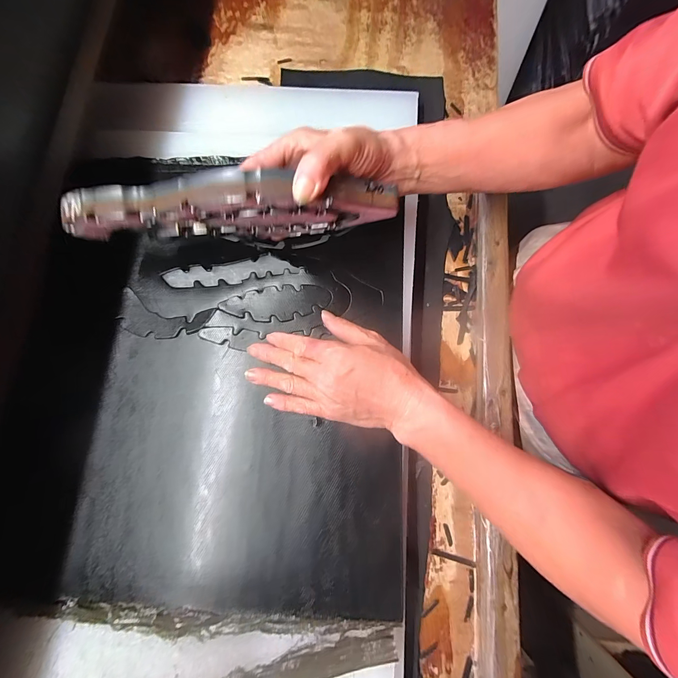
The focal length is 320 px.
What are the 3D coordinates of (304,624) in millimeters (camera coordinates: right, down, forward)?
(-32, 260, 291)

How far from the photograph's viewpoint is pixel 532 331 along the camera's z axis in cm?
30.6

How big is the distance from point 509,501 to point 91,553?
39.2 centimetres

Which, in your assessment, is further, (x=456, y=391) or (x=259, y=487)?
(x=456, y=391)

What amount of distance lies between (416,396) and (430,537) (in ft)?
0.575

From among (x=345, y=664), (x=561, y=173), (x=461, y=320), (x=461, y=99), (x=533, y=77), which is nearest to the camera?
(x=345, y=664)

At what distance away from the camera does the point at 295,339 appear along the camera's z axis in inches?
12.74

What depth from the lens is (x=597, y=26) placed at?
3.162ft

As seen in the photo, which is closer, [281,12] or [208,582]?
[208,582]

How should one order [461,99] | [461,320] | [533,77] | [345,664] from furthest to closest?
[533,77] → [461,99] → [461,320] → [345,664]

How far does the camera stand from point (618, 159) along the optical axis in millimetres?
304

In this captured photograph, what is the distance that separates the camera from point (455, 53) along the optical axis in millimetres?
473

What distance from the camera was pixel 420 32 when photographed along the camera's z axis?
1.566ft

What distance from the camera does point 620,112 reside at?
259 millimetres

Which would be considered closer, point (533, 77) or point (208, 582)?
point (208, 582)

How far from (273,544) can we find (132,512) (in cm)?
14.6

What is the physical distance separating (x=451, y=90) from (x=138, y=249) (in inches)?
19.05

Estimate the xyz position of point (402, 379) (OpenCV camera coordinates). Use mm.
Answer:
(58, 37, 292)

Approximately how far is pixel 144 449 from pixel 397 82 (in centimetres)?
57.5

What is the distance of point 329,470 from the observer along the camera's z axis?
1.057 feet

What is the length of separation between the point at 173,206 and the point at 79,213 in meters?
0.085

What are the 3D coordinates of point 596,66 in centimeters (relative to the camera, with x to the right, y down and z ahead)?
(22.4, -23.7, 27.8)

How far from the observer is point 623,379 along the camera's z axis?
0.218m
